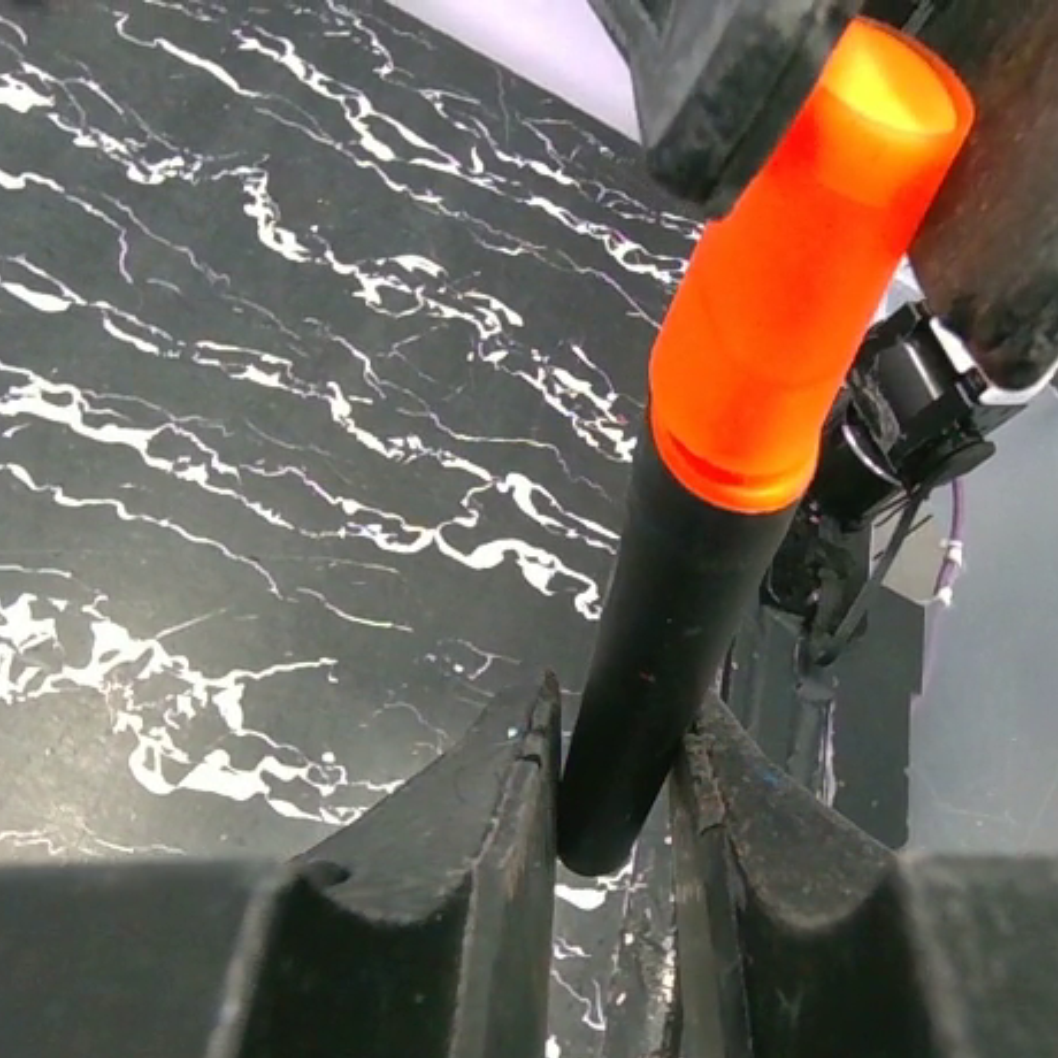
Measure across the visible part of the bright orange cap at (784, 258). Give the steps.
Actual size ≈ 1.3 cm
Endpoints: (711, 225), (877, 300)
Apparent size = sqrt((877 - 711)^2 + (300 - 225)^2) = 182 px
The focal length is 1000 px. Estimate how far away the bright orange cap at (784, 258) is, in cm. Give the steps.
Distance = focal length * actual size / apparent size = 1000 * 1.3 / 182 = 7.1 cm
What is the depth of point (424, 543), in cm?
48.1
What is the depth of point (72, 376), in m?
0.438
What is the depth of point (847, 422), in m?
0.558
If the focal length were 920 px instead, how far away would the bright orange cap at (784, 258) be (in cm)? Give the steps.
Distance = focal length * actual size / apparent size = 920 * 1.3 / 182 = 6.6 cm
